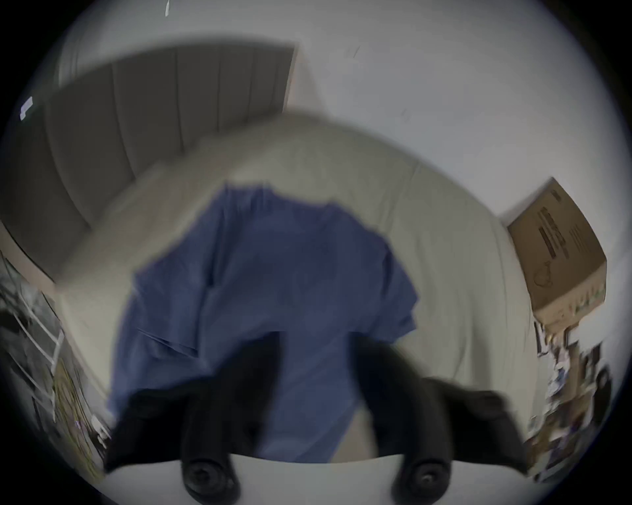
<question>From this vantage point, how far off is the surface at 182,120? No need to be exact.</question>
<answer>31 cm</answer>
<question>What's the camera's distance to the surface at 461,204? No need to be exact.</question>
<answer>53 cm</answer>
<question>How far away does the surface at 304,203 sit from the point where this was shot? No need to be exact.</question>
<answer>30 cm</answer>
